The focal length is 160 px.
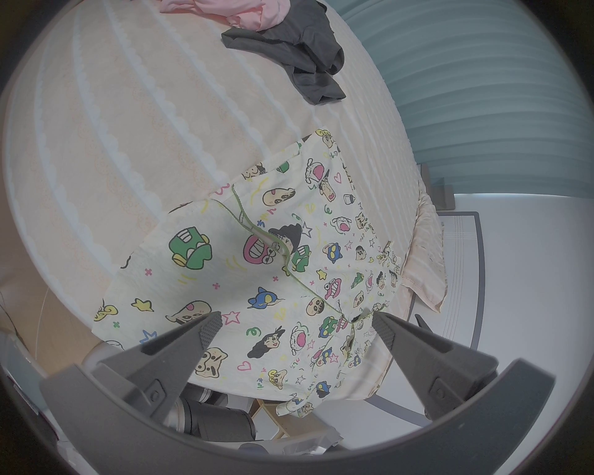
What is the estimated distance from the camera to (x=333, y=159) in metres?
0.29

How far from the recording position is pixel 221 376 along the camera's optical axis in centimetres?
17.1

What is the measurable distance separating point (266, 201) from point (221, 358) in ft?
0.72

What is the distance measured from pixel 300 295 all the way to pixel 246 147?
229mm

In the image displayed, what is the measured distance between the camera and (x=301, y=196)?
0.24m

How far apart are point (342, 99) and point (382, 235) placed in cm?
40.4

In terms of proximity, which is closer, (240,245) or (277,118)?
(240,245)

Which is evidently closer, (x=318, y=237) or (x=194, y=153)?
(x=194, y=153)

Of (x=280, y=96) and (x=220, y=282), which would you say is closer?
(x=220, y=282)

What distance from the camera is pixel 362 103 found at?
15.89 inches

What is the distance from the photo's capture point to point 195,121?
14.6 cm

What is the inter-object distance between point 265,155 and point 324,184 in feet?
0.39

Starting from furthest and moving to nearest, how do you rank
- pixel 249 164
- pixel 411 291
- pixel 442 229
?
1. pixel 442 229
2. pixel 411 291
3. pixel 249 164

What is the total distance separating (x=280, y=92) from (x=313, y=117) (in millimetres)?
79

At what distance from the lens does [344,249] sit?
32.2 cm

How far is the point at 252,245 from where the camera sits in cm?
19.3

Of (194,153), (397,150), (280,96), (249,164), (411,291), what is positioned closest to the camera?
(194,153)

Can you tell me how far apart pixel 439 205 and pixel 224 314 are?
1651 millimetres

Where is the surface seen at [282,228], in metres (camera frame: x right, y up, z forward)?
(-0.018, 0.012, 0.205)

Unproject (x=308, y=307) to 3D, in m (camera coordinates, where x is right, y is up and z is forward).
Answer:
(0.020, -0.121, 0.266)

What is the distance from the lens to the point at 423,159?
3.715 ft

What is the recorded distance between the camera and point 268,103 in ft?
0.67

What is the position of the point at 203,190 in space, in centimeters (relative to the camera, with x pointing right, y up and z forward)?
(-10.5, 5.3, 16.1)
